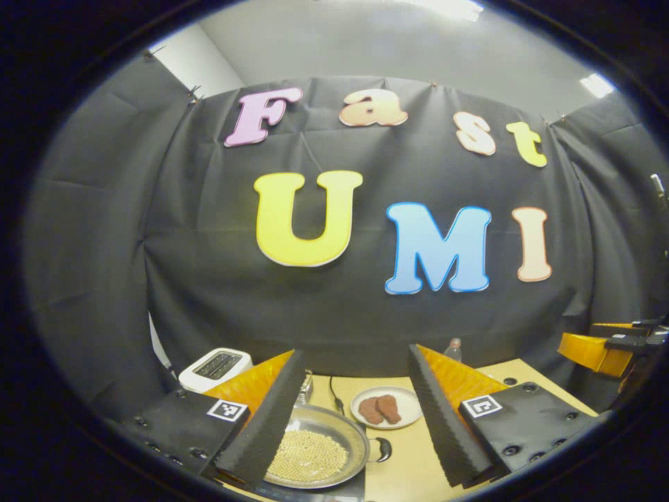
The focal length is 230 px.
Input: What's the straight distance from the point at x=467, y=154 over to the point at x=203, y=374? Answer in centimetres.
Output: 115.7 centimetres.
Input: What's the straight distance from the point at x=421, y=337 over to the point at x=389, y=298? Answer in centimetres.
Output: 20.3 centimetres.
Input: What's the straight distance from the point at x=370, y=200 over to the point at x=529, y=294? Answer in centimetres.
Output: 73.0 centimetres.
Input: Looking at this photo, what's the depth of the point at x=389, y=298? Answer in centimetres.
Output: 66.9 centimetres.
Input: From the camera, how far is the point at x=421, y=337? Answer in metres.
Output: 0.663 metres.
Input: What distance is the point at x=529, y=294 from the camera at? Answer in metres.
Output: 0.588 metres.
